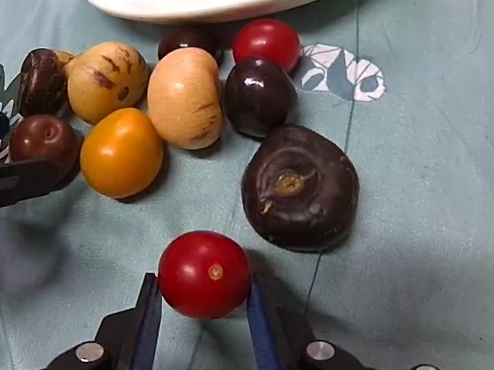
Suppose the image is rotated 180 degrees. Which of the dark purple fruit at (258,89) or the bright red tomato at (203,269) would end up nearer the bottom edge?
the dark purple fruit
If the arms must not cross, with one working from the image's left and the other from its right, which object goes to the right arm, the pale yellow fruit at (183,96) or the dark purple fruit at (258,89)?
the dark purple fruit
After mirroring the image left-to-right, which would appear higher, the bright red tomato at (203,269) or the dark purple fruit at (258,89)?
the dark purple fruit
